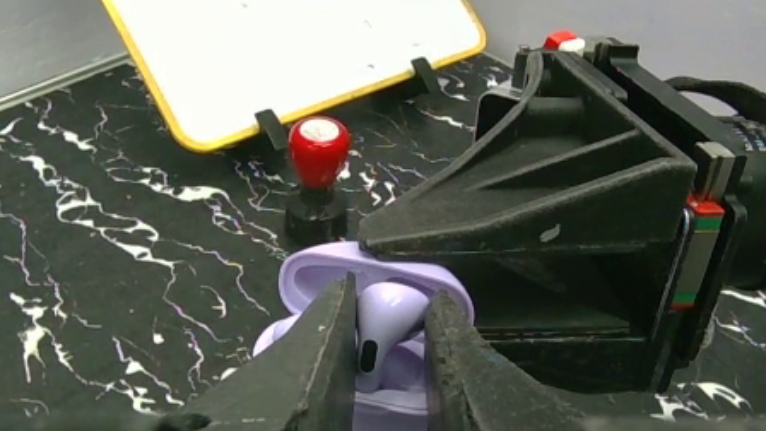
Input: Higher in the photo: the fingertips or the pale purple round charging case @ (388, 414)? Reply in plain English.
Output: The fingertips are higher in the photo.
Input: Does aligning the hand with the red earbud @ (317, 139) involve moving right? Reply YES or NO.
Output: NO
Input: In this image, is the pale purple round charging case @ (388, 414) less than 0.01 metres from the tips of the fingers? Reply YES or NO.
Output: NO
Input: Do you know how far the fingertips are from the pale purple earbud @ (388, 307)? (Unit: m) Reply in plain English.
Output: About 0.011 metres straight-line.
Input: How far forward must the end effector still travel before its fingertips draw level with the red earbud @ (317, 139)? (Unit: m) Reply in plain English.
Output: Estimated 0.202 metres.
